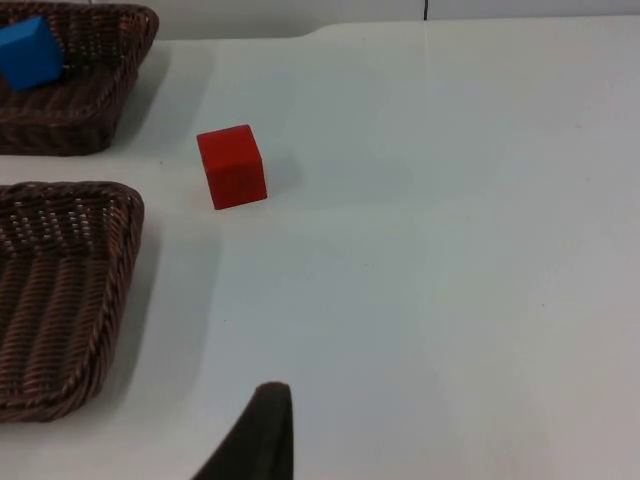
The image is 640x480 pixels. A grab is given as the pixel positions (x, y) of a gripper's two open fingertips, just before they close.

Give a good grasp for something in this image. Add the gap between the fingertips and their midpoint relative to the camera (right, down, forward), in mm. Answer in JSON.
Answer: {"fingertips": [[194, 181], [271, 163]], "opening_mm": 71, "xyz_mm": [-77, -77, 550]}

